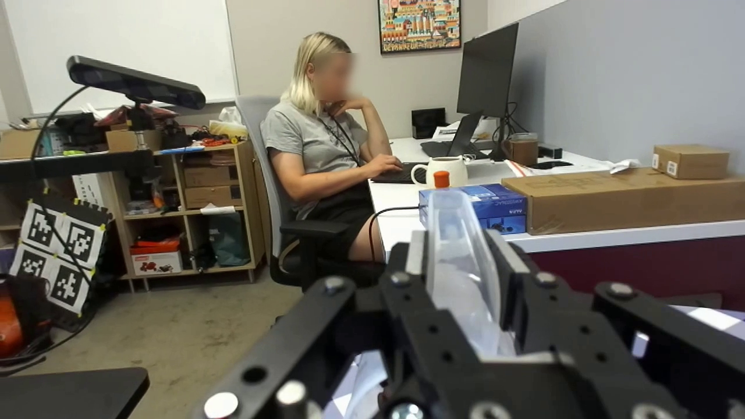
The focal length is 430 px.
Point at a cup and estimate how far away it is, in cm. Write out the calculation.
Location: (521, 144)
Edge pixels: (503, 149), (538, 149)
Span in the image = 538 − 503 = 35 px
Actual span ≈ 11.2 cm
Distance = focal length × actual span ÷ span in the image = 430 × 11.2 ÷ 35 = 137.6 cm
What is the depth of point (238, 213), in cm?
216.8
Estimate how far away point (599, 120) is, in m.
1.321
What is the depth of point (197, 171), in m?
2.092
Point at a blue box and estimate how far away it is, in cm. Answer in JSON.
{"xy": [500, 204], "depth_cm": 83.2}
